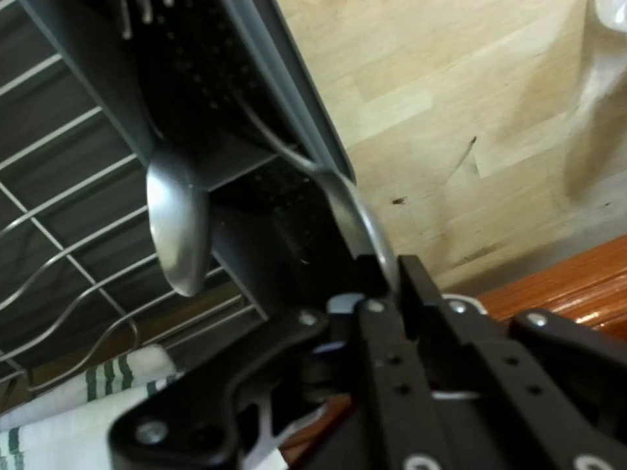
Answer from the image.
**Question:** What's the depth to pixel (401,233)?
(A) 67 centimeters
(B) 202 centimeters
(C) 38 centimeters
(D) 116 centimeters
**Answer:** C

**Question:** From where the camera stands, is pixel (490,177) or pixel (329,335) closer?
(A) pixel (329,335)
(B) pixel (490,177)
**Answer:** A

**Question:** between pixel (396,125) and pixel (530,242) which is further from camera
(A) pixel (396,125)
(B) pixel (530,242)
**Answer:** B

**Question:** From the viewpoint of this shot, is pixel (383,55) under 74 centimeters away?
(A) Yes
(B) No
**Answer:** A

**Question:** Camera-to-pixel (398,203) range?
(A) 25 centimeters
(B) 37 centimeters
(C) 17 centimeters
(D) 55 centimeters
**Answer:** B

